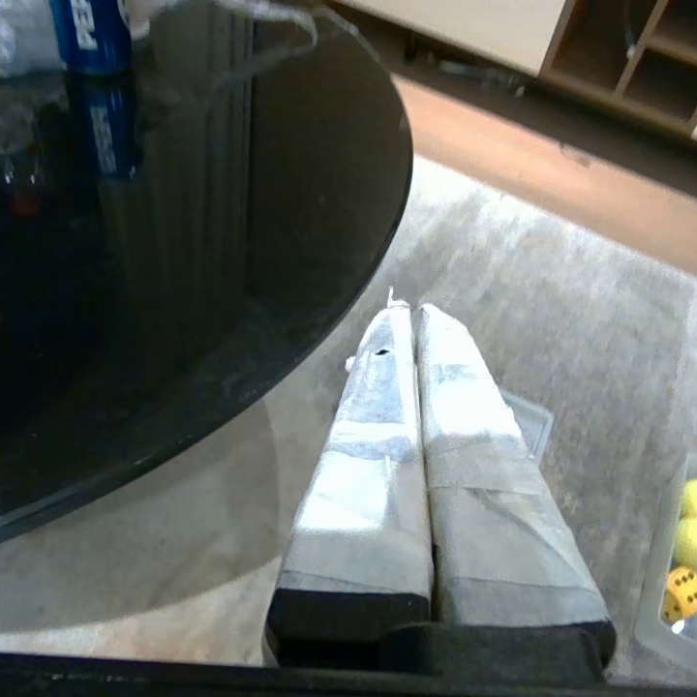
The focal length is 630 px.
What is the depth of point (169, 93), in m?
0.578
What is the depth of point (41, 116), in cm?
52.6
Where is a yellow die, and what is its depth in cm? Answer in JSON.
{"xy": [685, 601], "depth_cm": 74.7}
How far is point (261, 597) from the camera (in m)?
0.726
